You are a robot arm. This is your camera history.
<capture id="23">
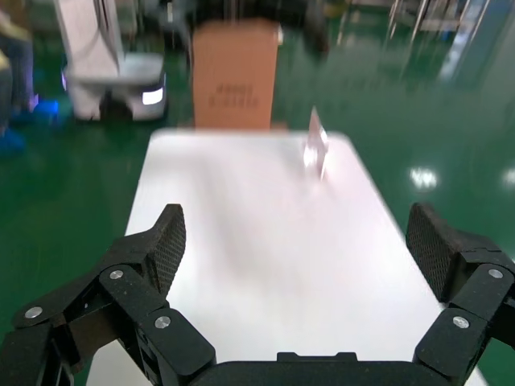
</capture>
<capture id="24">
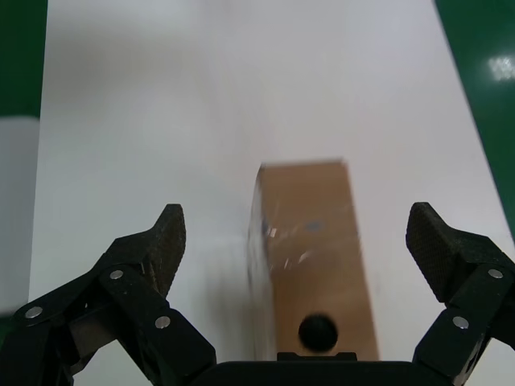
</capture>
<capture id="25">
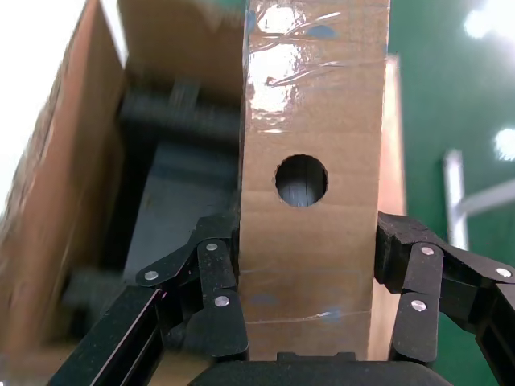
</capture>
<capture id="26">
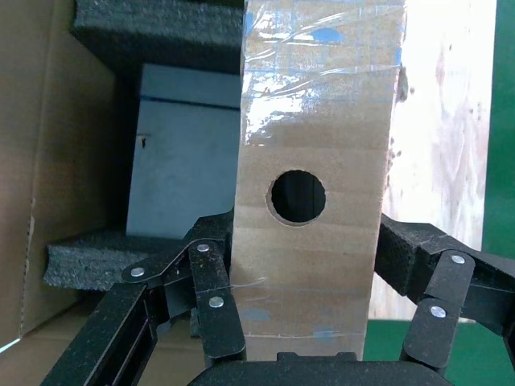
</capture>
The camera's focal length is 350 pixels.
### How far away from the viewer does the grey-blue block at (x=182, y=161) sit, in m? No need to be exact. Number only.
0.5

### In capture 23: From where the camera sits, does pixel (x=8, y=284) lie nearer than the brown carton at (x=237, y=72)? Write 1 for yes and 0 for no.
1

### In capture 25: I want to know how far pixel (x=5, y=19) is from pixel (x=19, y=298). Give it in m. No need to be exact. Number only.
0.5

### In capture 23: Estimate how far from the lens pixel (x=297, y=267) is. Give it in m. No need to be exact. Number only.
0.6

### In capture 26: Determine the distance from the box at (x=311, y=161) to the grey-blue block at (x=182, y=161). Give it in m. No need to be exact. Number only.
0.4

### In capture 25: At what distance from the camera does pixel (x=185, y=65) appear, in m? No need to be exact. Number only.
0.5

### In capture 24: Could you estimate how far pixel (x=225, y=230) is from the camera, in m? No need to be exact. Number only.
0.4

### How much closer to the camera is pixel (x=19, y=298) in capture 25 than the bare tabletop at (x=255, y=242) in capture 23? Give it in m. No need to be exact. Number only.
0.3

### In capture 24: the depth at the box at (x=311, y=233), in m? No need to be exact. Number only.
0.2

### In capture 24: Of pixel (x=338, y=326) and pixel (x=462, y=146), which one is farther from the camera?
pixel (x=462, y=146)

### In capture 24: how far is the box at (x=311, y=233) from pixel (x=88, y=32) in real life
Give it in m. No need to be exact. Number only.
0.5

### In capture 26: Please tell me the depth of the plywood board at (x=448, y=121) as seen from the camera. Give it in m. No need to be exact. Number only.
1.0

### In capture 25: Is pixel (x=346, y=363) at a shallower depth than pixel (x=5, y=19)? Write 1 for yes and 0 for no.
1

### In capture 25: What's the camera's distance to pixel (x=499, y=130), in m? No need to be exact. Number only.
1.5

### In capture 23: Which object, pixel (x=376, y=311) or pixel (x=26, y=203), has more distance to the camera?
pixel (x=26, y=203)

